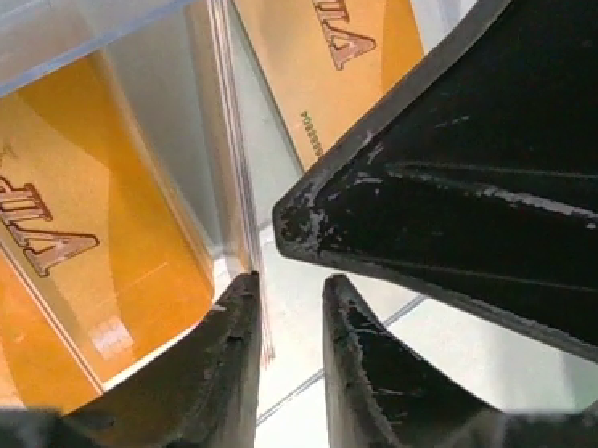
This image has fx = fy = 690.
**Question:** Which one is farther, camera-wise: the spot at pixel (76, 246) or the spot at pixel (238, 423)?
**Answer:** spot at pixel (76, 246)

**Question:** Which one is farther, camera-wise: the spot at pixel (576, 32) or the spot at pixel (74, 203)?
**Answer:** spot at pixel (74, 203)

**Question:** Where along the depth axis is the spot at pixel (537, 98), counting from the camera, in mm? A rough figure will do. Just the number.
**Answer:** 112

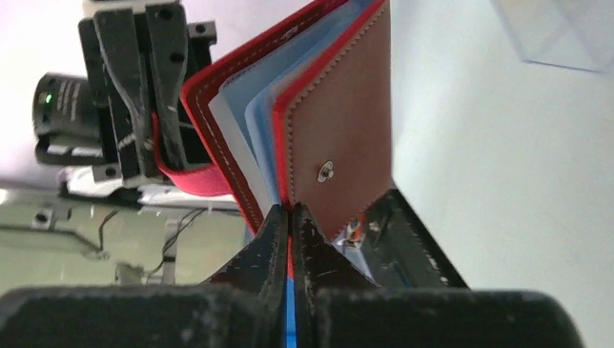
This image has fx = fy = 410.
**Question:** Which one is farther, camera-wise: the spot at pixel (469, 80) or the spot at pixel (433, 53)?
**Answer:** spot at pixel (433, 53)

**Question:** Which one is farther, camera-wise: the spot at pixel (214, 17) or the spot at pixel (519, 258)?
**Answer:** spot at pixel (214, 17)

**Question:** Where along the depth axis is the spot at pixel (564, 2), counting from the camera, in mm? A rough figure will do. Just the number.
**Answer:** 320

